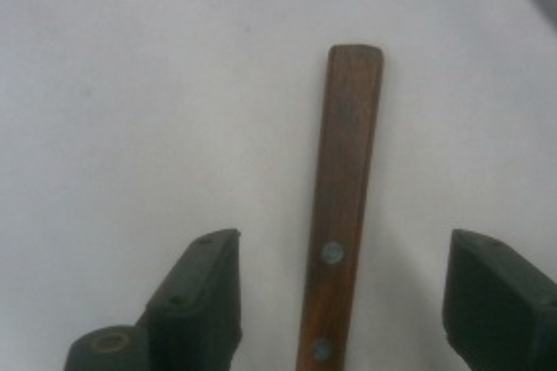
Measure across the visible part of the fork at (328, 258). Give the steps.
Real span ≈ 1.4 cm
Edges: (307, 256), (358, 262)
Apparent span = √((358 − 307)² + (262 − 256)²) = 51 px
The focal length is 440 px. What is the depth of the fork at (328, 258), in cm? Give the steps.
Distance from the camera = focal length × real span / apparent span = 440 × 1.4 / 51 = 12.1 cm
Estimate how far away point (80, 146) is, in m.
0.144
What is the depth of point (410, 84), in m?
0.136
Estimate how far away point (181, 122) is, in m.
0.142
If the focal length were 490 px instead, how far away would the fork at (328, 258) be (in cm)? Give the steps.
Distance from the camera = focal length × real span / apparent span = 490 × 1.4 / 51 = 13.5 cm
